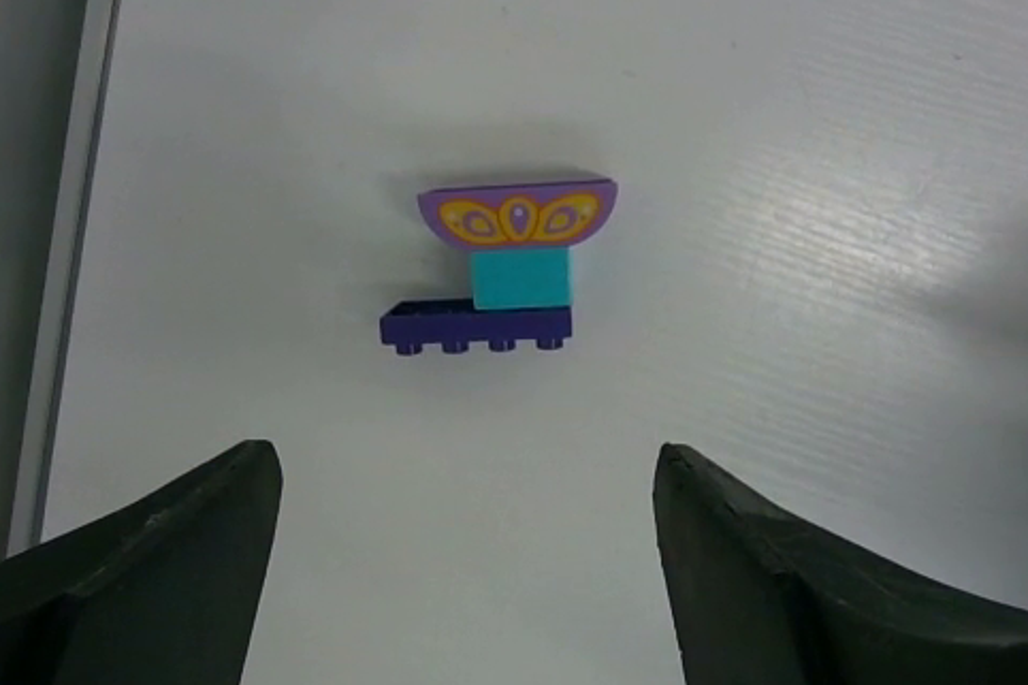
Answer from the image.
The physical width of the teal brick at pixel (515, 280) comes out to 1.9 cm.
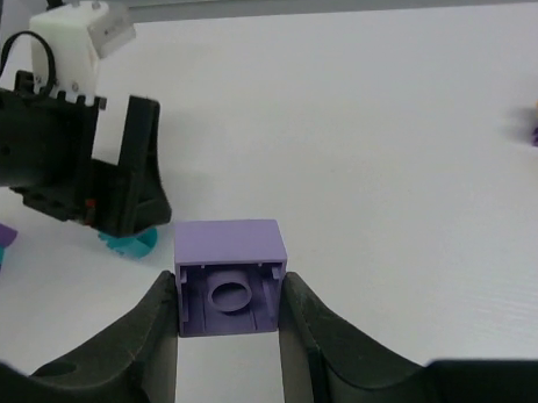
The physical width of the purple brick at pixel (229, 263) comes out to 3.2 cm.
